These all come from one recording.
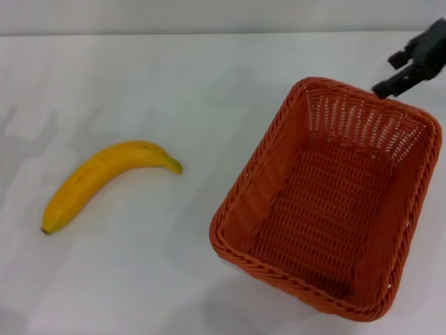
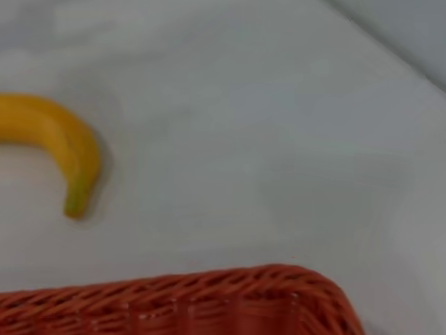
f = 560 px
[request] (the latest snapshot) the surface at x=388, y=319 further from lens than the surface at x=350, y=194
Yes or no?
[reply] no
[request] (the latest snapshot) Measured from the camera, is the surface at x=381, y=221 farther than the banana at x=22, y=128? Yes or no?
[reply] no
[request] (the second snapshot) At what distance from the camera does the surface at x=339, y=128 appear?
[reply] about 40.4 centimeters
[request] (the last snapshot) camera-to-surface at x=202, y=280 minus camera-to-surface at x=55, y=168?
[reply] about -14.3 centimeters
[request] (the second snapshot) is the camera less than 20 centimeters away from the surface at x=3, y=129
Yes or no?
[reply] no
